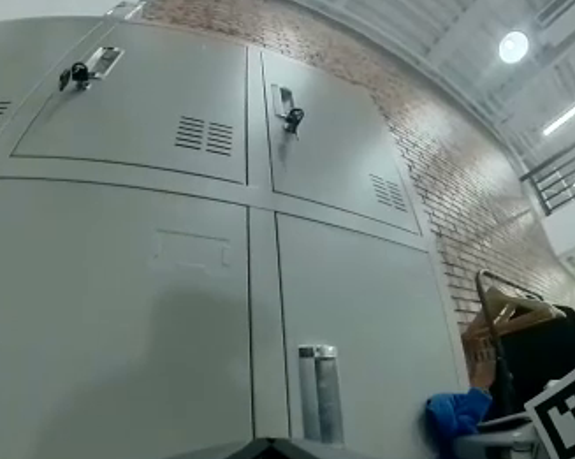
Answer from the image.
I want to know how far the spot at (169, 262) is from the cabinet doors near (111, 322). In inches, please. -> about 2.7 inches
I want to know how far the spot at (232, 340) is from the spot at (85, 190). In inches, please. -> about 7.8 inches
I want to know how far the spot at (189, 72) is from the spot at (88, 271). In inches, please. -> about 14.1 inches
